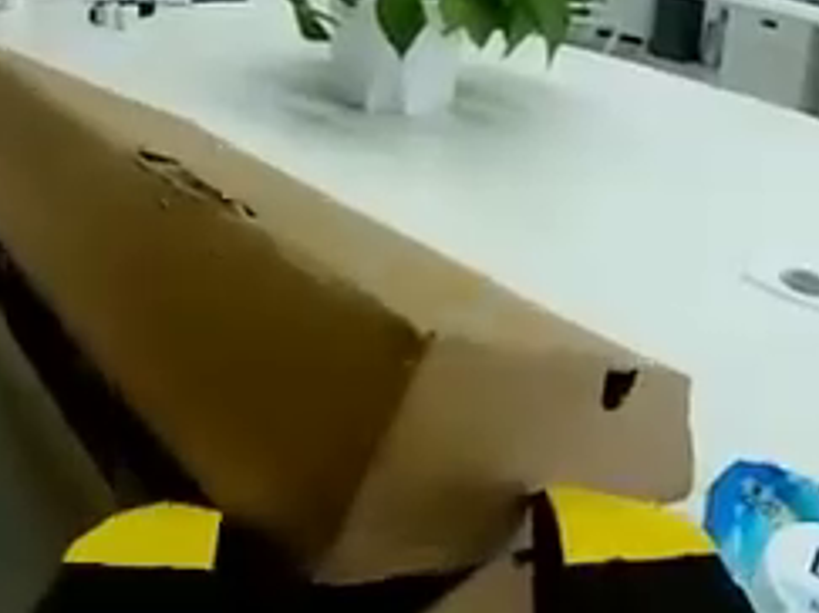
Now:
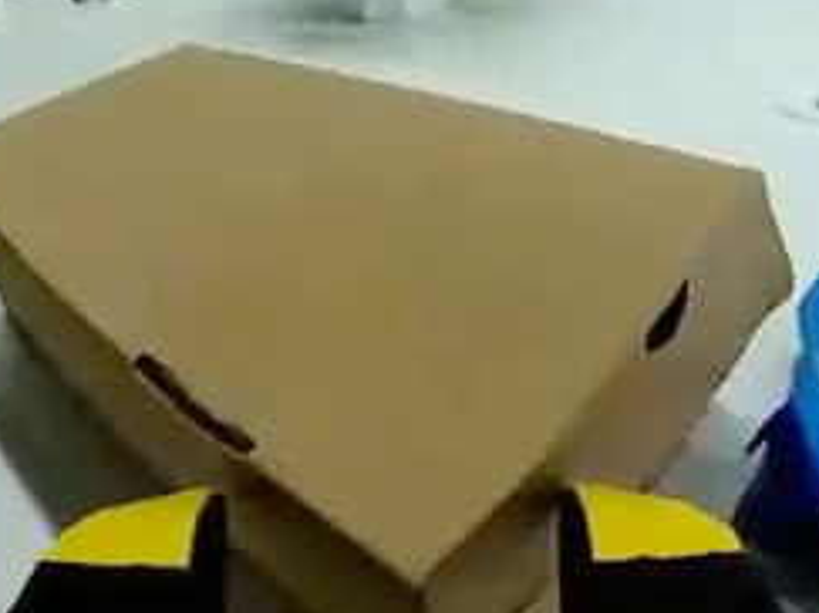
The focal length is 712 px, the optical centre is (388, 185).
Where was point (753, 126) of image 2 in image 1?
[711, 290]
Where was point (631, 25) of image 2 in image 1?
[620, 161]
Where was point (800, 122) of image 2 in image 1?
[759, 293]
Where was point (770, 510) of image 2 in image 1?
out of view
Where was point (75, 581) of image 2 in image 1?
on the gripper
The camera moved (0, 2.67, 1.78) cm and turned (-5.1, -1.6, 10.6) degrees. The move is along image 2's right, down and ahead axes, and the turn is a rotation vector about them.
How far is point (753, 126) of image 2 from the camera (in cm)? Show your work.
In image 1: (711, 290)
Lens distortion: too large to triangulate
Depth by eye ≈ 41.3 cm
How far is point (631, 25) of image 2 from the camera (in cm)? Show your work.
In image 1: (620, 161)
Lens distortion: too large to triangulate
Depth by eye ≈ 62.6 cm
